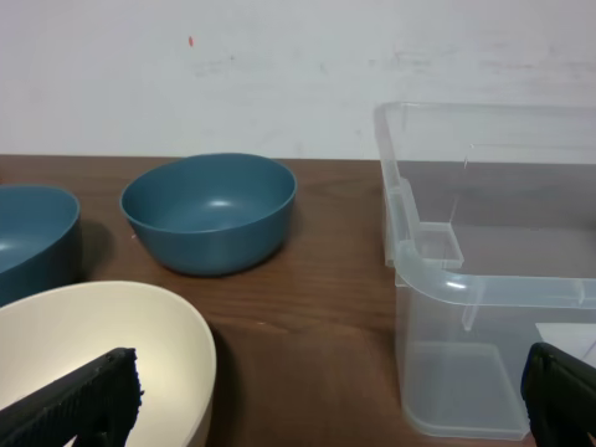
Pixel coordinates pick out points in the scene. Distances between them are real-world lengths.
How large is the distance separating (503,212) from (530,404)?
383mm

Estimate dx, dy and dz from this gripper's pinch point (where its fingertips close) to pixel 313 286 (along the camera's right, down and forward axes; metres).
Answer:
(0.009, 0.023, 0.271)

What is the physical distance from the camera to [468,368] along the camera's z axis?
0.656ft

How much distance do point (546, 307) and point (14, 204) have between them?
1.499ft

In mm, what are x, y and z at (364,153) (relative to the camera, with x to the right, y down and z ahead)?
(100, -105, 599)

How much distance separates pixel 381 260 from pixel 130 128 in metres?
0.438

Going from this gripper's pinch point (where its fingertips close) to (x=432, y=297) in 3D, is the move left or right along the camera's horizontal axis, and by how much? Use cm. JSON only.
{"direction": "right", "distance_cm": 5.1}

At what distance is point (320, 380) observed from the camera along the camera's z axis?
28.0 centimetres

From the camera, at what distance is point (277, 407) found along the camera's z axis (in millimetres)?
264

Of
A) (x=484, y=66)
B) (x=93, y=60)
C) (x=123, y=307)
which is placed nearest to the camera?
(x=123, y=307)

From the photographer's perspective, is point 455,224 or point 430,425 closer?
point 430,425

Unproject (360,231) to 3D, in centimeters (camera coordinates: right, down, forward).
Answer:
(6.9, 0.9, 44.0)

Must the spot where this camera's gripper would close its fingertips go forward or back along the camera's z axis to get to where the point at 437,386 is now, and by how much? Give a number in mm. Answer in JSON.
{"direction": "forward", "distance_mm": 119}

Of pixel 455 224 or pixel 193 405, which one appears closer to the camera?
pixel 193 405

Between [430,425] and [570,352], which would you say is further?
[430,425]

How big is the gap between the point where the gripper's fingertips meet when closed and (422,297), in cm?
9.2

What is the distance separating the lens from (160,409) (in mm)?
260

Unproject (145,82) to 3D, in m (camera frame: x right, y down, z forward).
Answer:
(-0.213, -0.198, 0.579)

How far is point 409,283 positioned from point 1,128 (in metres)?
0.707

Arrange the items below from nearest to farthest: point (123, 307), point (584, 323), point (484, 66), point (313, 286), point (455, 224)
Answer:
1. point (584, 323)
2. point (123, 307)
3. point (313, 286)
4. point (455, 224)
5. point (484, 66)

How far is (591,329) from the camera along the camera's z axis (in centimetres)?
16.9

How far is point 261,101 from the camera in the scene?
575 millimetres

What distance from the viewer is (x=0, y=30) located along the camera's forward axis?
1.855 feet

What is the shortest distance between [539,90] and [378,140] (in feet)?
1.210

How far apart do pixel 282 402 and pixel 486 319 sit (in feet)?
0.495

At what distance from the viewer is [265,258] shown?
1.315 feet

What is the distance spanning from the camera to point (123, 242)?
1.428 ft
